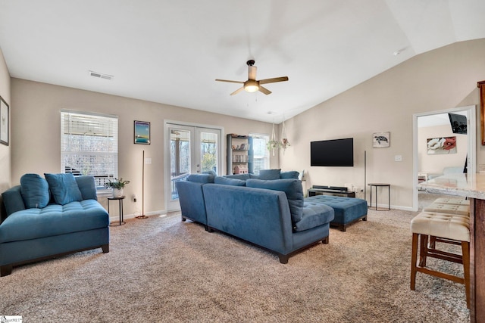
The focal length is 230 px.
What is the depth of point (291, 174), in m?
3.776
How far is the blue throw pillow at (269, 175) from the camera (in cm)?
390.0
